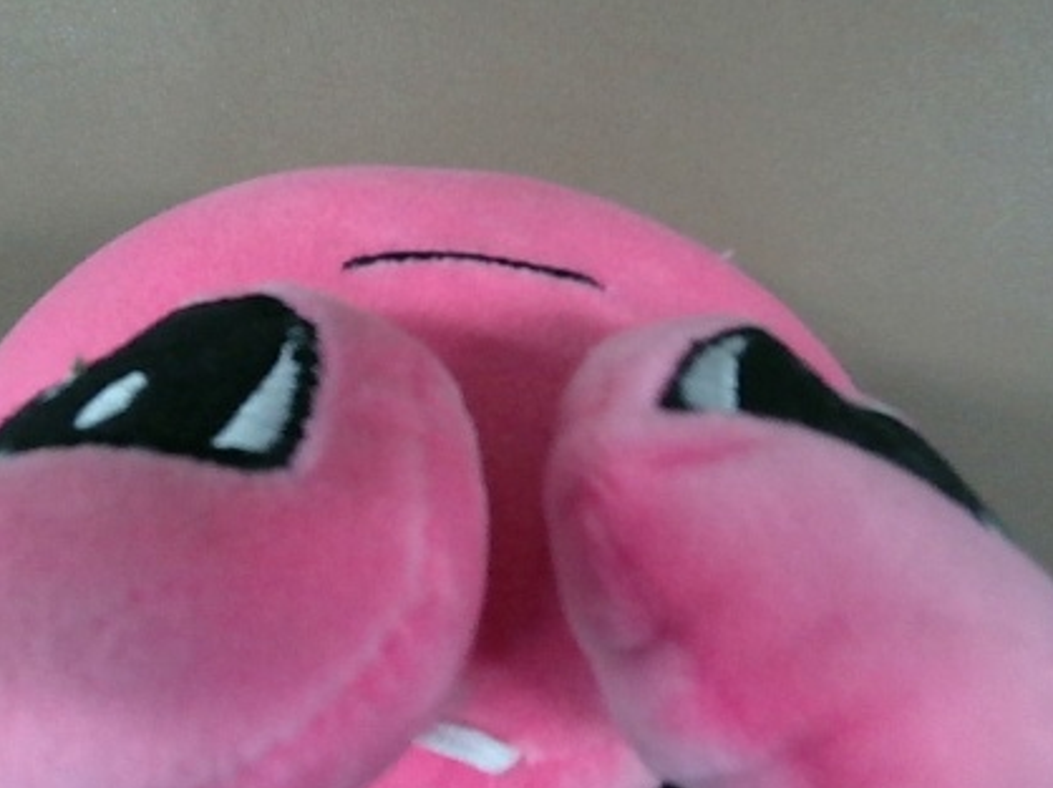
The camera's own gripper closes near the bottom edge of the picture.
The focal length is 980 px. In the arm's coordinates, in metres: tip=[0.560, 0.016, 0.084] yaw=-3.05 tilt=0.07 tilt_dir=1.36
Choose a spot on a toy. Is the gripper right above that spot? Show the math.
Toy: pixel (391, 522)
Spot straight below the gripper: (420, 756)
Offset right in the image ≈ 0.003 m
Offset up in the image ≈ 0.059 m
Image right, in the arm's axes = (cos(yaw), sin(yaw)) = (cos(-3.05), sin(-3.05)) = (-0.996, -0.091)
Image up, in the arm's axes = (-sin(yaw), cos(yaw)) = (0.091, -0.996)
Move = offset right * image right + offset up * image up = 0.003 * (-0.996, -0.091) + 0.059 * (0.091, -0.996) = (0.002, -0.059) m
Goal = tip + move = (0.560, 0.016) + (0.002, -0.059) = (0.562, -0.043) m
Length of the move = sqrt(0.002^2 + (-0.059)^2) = 0.059 m
Lined up (within 0.02 m)? 0.059 >= 0.02, so no
